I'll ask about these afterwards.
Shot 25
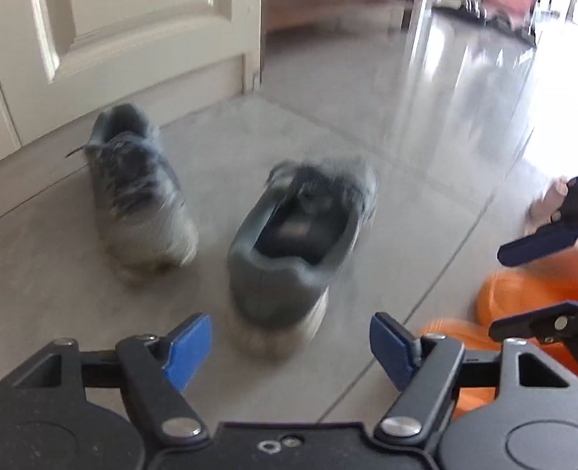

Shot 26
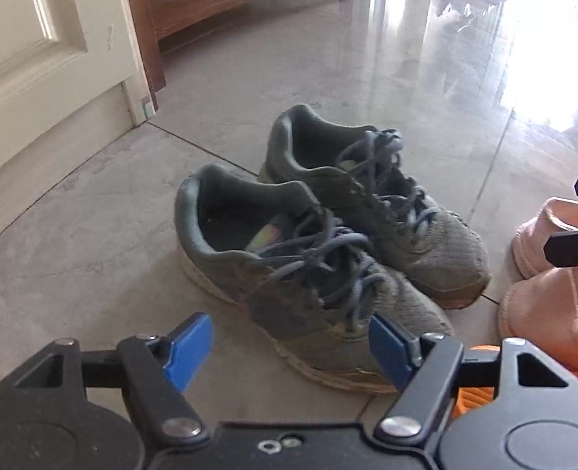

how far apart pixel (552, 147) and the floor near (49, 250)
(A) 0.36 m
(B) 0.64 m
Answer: B
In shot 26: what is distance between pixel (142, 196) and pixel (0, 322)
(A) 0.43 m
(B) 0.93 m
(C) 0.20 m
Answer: C
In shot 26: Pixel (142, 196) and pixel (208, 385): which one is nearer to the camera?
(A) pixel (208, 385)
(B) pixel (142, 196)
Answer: A
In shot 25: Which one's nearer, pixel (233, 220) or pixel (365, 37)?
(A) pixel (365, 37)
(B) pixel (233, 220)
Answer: B
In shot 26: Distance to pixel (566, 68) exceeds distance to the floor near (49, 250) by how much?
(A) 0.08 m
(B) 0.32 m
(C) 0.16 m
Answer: B
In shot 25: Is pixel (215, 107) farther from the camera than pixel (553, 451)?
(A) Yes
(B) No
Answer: A
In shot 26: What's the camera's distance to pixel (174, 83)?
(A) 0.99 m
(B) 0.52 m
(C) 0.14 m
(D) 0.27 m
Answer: B
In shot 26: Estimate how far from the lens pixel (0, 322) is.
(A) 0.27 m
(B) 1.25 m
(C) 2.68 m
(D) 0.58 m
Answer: A
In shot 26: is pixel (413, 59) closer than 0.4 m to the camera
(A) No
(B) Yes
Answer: A
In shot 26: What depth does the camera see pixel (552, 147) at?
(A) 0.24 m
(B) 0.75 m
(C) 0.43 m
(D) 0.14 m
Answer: C
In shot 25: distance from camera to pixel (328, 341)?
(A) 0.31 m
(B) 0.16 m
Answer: A
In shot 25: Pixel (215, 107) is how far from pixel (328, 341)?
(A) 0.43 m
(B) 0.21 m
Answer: A
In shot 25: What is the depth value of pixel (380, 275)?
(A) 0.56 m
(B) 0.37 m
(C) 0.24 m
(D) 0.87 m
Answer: B
